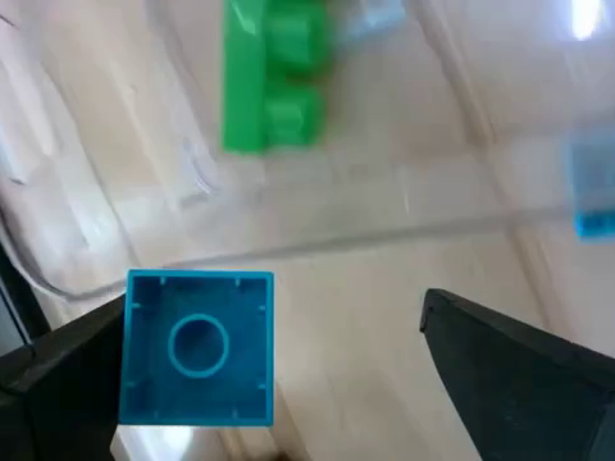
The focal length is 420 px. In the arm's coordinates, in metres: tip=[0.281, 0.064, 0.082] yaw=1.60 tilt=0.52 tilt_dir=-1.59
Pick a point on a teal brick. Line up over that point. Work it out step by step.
Teal brick: at (200, 346)
Going straight down, the gripper lands at: (286, 307)
Error right in the picture ≈ -0.005 m
Error up in the picture ≈ 0.005 m, ignoring height (the point only appears below the landing spot because of the viewpoint)
Picture right, in the arm's axes = (cos(yaw), sin(yaw)) = (cos(1.60), sin(1.60)) = (-0.029, 1.000)
Picture up, in the arm's axes = (-sin(yaw), cos(yaw)) = (-1.000, -0.029)
Move = error right · picture right + error up · picture up = -0.005 · (-0.029, 1.000) + 0.005 · (-1.000, -0.029) = (-0.005, -0.005) m
Goal = tip + move = (0.281, 0.064) + (-0.005, -0.005) = (0.276, 0.059) m
Distance to move = √((-0.005)² + (-0.005)²) = 0.007 m
Lined up to begin with (within 0.02 m)? 0.007 < 0.02, so yes
